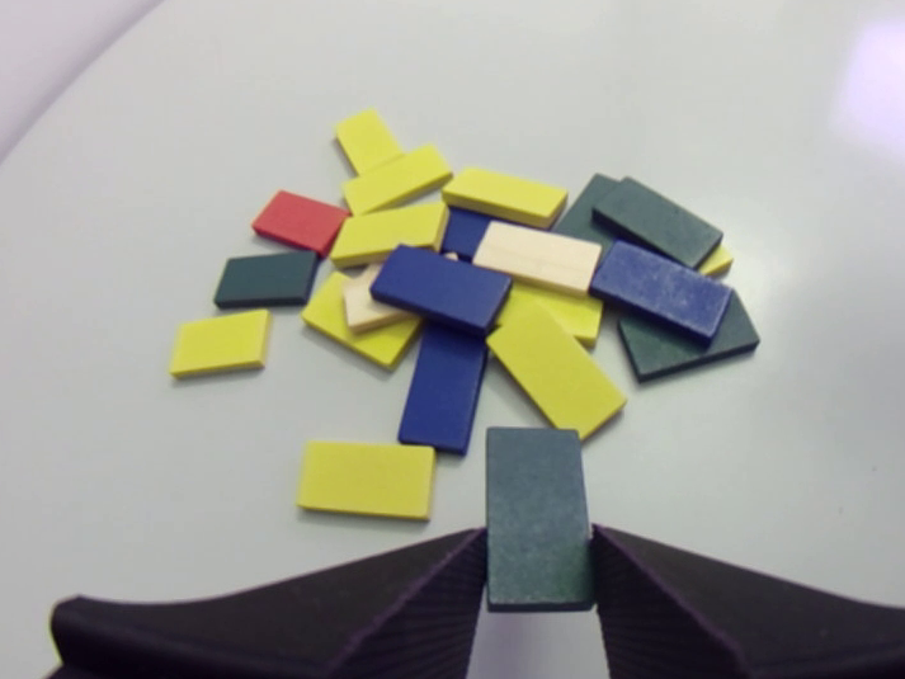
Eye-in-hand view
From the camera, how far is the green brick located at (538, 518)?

The green brick located at (538, 518) sits about 12.9 cm away.

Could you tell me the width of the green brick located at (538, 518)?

Just about 2.3 cm.

